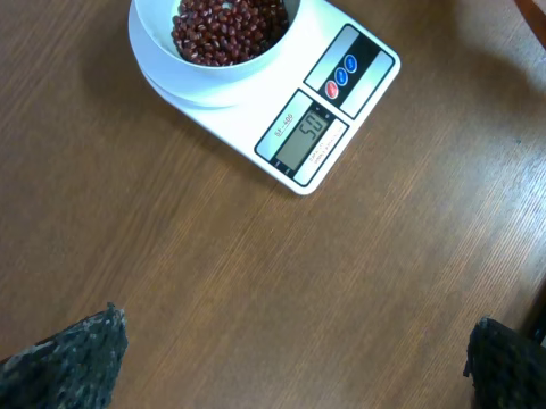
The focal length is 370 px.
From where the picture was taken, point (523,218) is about 31.4 cm away.
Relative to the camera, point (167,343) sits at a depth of 32.8 cm.
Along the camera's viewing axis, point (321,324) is 31.9 cm out.
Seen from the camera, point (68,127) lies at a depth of 35.4 cm.
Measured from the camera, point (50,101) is 35.8 cm away.
